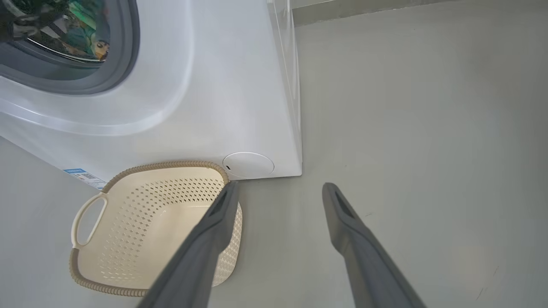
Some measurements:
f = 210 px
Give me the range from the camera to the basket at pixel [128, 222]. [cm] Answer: 44.0 centimetres.
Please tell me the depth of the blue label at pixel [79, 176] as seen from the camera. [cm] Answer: 50.3 centimetres.
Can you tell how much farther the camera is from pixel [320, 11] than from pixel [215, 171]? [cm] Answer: 43.9 centimetres.
